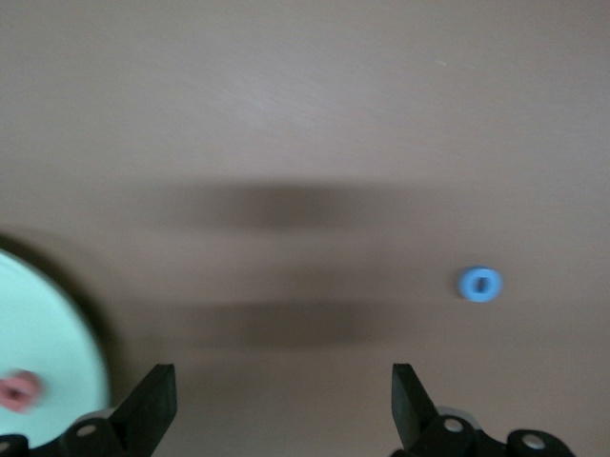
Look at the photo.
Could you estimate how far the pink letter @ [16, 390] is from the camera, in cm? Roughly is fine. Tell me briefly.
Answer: The distance from the camera to the pink letter @ [16, 390] is 24 centimetres.
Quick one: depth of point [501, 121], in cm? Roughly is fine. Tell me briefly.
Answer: In camera coordinates, point [501, 121] has a depth of 23 centimetres.
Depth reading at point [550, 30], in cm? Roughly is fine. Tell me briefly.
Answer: Along the camera's viewing axis, point [550, 30] is 22 centimetres out.
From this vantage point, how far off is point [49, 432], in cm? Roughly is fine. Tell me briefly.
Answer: Point [49, 432] lies at roughly 25 centimetres from the camera.
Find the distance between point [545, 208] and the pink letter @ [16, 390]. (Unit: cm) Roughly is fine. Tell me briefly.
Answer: distance from point [545, 208] to the pink letter @ [16, 390] is roughly 37 centimetres
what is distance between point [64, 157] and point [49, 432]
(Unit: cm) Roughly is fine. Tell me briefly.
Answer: As the crow flies, point [64, 157] to point [49, 432] is 18 centimetres.
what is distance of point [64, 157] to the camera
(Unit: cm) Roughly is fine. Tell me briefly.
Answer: Point [64, 157] lies at roughly 22 centimetres from the camera.
